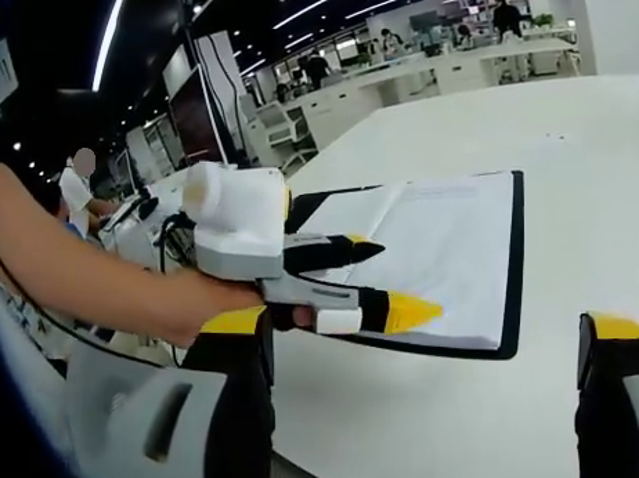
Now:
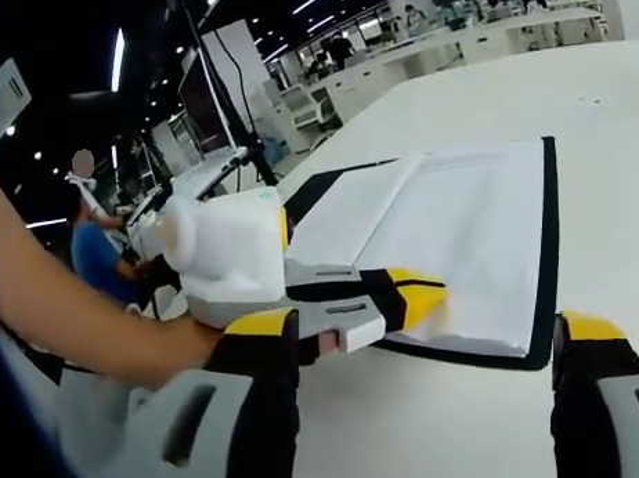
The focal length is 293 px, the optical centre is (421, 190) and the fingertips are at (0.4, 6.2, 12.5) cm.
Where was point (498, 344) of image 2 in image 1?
[472, 340]
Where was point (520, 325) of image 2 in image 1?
[492, 325]
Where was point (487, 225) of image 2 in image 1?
[462, 247]
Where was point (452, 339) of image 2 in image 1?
[434, 337]
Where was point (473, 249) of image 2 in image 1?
[450, 266]
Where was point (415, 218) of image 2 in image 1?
[400, 240]
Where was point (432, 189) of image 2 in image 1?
[414, 215]
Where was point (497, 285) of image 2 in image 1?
[471, 295]
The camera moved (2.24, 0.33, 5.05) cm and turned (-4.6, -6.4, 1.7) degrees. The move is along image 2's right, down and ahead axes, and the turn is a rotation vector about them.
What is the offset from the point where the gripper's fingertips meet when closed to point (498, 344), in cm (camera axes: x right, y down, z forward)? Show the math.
Match in image 1: (472, 340)
Lens distortion: significant, but it mostly cancels in the depth
Corrected for the turn = (472, 340) rotated by (4.6, 6.4, -1.7) degrees = (508, 313)
Disparity in y = 313 - 344 = -31 px
Pixels from centre = 313 - 190 = 123 px
Depth = (focal length * move down - pixels from centre * move ahead) / disparity = (293 * 0.33 - 123 * 5.05) / (-31) = (96.69 - 621.15) / (-31) = -524.46 / (-31) = 16.9 cm
Right of the camera ≈ 5.1 cm
Down from the camera ≈ 10.1 cm
From the fingertips = (right, down, depth) - fingertips = (5.1, 10.1, 16.9) - (0.4, 6.2, 12.5) = (4.7, 3.9, 4.4) cm
Between the fingers? no
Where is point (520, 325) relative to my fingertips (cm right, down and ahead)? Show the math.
Match in image 1: (492, 325)
Lens distortion: significant, but it mostly cancels in the depth
Corrected for the turn = (492, 325) rotated by (4.6, 6.4, -1.7) degrees = (528, 299)
Disparity in y = 299 - 325 = -26 px
Pixels from centre = 299 - 190 = 109 px
Depth = (focal length * move down - pixels from centre * move ahead) / disparity = (293 * 0.33 - 109 * 5.05) / (-26) = (96.69 - 550.45) / (-26) = -453.76 / (-26) = 17.5 cm
Right of the camera ≈ 6.7 cm
Down from the camera ≈ 9.2 cm
From the fingertips = (right, down, depth) - fingertips = (6.7, 9.2, 17.5) - (0.4, 6.2, 12.5) = (6.3, 3.0, 5.0) cm
Between the fingers? no
